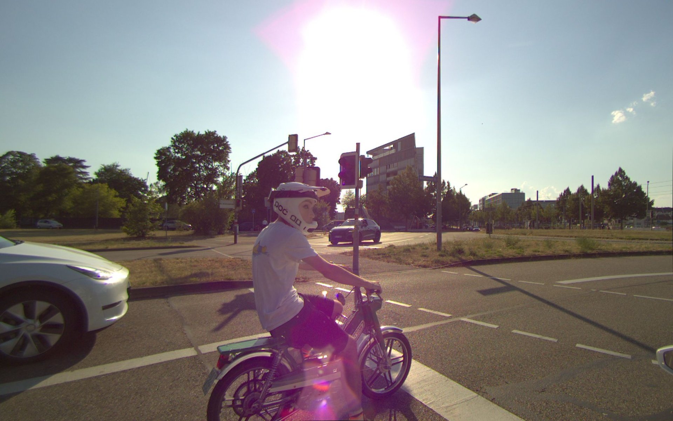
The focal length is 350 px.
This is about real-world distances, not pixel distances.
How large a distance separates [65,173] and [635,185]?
12316cm

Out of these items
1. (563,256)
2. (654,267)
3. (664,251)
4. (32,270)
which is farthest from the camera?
(664,251)

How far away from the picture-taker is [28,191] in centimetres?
7276

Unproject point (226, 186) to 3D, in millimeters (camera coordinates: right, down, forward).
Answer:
(-11485, -2656, 35363)

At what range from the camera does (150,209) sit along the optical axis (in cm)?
2678

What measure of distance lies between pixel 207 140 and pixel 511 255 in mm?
66654

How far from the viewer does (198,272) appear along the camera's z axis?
7.90 metres

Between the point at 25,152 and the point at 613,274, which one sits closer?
the point at 613,274

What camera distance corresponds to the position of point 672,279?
8.33 meters

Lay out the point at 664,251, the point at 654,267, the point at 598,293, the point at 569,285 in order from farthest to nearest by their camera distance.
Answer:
the point at 664,251 > the point at 654,267 > the point at 569,285 > the point at 598,293

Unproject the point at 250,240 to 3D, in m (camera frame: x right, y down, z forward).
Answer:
(-0.60, 0.18, 2.33)

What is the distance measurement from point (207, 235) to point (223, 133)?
5049cm

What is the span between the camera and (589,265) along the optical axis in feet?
34.5

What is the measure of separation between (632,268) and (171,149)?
241ft

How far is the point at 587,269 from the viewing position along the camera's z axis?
31.5 ft

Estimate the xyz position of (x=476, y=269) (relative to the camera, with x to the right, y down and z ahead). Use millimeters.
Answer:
(3742, 1489, 9380)

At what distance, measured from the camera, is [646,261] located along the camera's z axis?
11.7 m

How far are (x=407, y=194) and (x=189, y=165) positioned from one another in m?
43.6

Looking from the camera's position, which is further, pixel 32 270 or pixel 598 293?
pixel 598 293

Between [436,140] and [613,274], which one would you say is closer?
[613,274]

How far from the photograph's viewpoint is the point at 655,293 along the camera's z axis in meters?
6.76

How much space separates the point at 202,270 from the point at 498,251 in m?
9.78

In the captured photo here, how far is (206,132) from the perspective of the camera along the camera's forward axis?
7093cm
